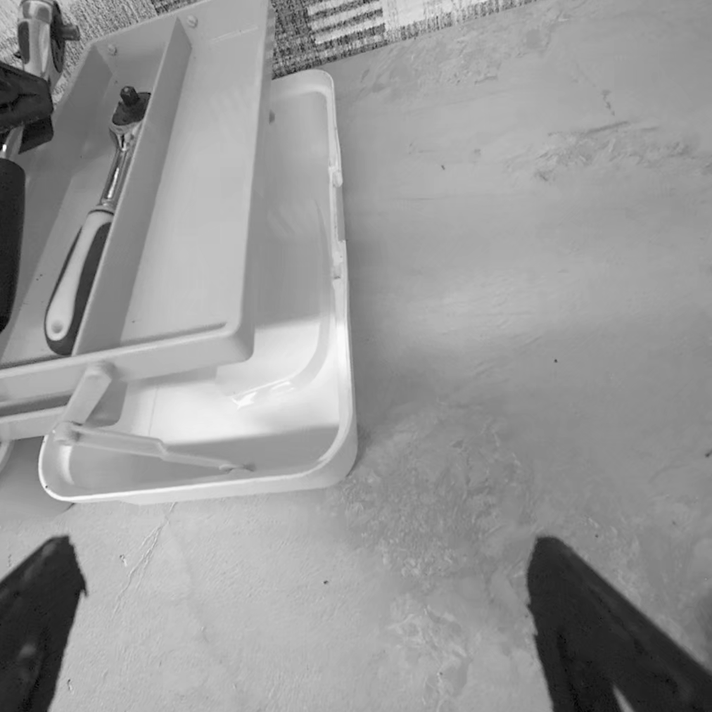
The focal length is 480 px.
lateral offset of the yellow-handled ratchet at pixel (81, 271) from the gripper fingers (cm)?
left: 8.4 centimetres
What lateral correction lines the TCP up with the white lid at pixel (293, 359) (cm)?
left: 0.3 centimetres
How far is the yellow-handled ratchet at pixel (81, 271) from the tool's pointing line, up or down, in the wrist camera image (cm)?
up: 1.3 centimetres
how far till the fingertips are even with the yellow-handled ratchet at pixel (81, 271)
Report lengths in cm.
about 11.1 centimetres
